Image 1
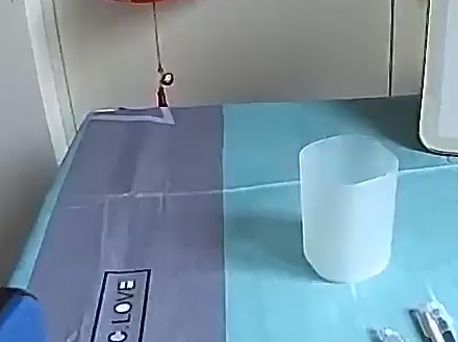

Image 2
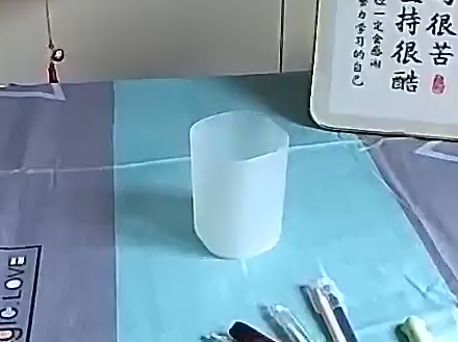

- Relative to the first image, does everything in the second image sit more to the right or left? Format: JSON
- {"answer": "left"}
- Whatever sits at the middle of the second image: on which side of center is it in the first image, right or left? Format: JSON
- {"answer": "right"}
